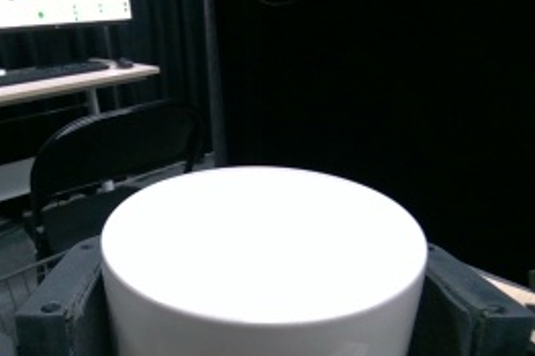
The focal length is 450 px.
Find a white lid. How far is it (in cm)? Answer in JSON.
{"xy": [262, 238], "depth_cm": 7.0}
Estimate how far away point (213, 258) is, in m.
0.065
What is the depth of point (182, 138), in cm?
110.9
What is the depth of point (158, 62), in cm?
215.9
